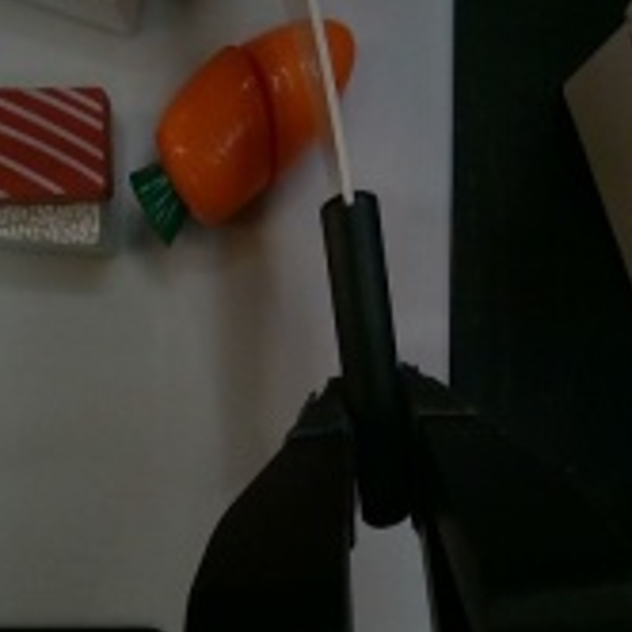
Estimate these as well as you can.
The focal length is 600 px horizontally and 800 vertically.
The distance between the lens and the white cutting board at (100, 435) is 0.221 m.
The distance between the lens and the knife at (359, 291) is 0.119 m.
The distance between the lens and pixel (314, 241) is 0.230 m.
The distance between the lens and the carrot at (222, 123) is 0.200 m.
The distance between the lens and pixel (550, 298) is 0.233 m.
